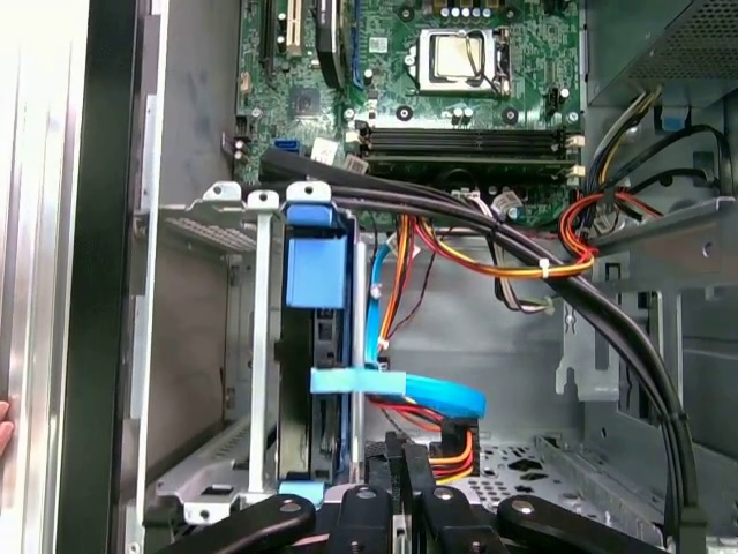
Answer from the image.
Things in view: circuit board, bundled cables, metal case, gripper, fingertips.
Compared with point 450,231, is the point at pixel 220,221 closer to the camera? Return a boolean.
True
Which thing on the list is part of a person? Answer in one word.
Fingertips
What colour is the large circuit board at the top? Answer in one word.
Green
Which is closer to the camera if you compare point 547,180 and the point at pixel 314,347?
The point at pixel 314,347
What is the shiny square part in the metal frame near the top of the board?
A computer processor
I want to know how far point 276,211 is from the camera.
Around 18.0 cm
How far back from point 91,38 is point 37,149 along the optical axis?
Around 18.0 cm
